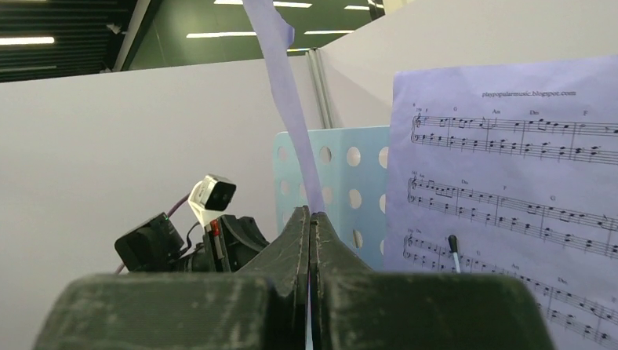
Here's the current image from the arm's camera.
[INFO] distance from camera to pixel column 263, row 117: 90.3 centimetres.
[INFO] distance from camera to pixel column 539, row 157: 19.7 centimetres.
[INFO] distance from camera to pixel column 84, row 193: 71.3 centimetres.
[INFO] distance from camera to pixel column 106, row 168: 73.1 centimetres.
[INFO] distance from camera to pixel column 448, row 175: 24.9 centimetres.
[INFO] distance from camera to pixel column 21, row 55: 286.7 centimetres.
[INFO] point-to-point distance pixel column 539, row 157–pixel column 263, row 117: 76.5 centimetres.
